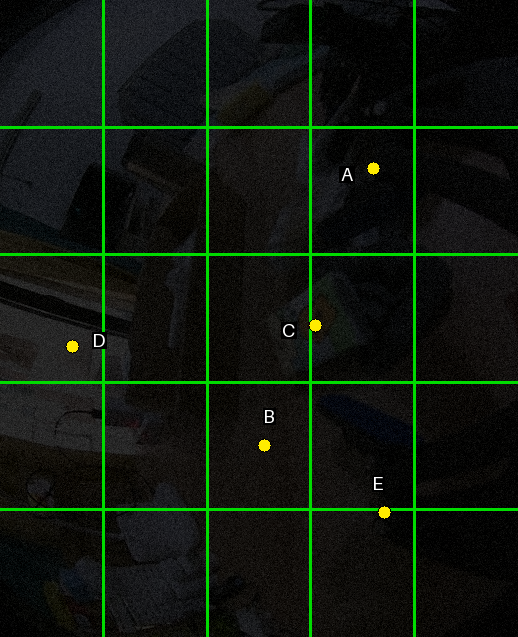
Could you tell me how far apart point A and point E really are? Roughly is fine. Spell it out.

Twelve centimetres.

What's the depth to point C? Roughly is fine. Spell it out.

Fourteen centimetres.

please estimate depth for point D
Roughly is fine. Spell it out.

Two hundred seven centimetres.

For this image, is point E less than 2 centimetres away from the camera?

No.

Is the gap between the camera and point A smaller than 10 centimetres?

Yes.

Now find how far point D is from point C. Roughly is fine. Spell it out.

Two hundred eighty centimetres.

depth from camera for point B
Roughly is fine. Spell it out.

Eighteen centimetres.

